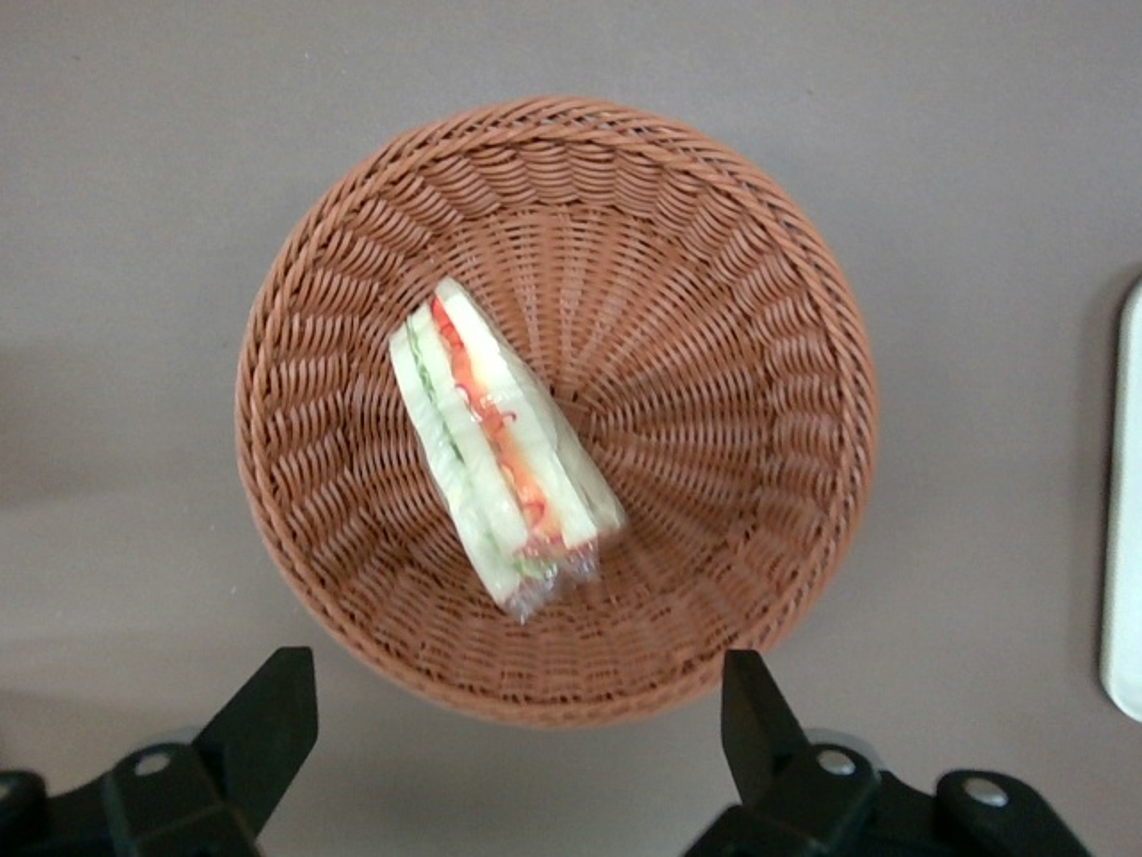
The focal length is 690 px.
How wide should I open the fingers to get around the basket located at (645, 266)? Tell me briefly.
Best guess: 11.3 inches.
